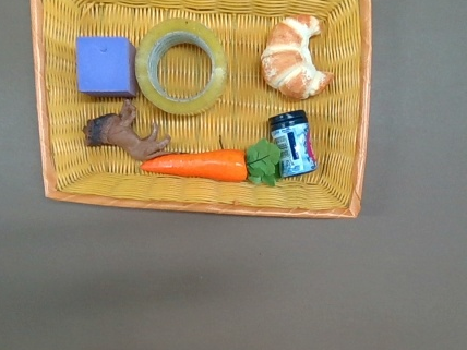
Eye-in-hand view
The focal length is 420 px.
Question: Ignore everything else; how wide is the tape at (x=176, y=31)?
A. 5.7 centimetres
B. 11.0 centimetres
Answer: B. 11.0 centimetres

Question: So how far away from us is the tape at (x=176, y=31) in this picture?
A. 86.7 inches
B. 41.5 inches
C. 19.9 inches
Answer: C. 19.9 inches

